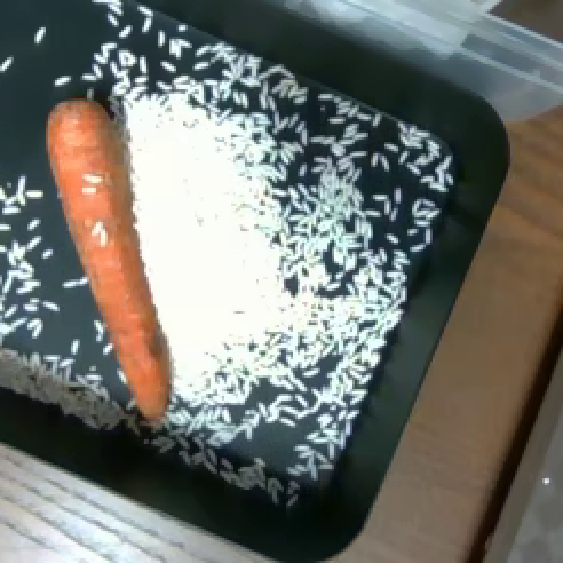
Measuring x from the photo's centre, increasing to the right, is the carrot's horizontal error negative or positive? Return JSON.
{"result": "negative"}
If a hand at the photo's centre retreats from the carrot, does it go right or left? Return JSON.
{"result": "right"}
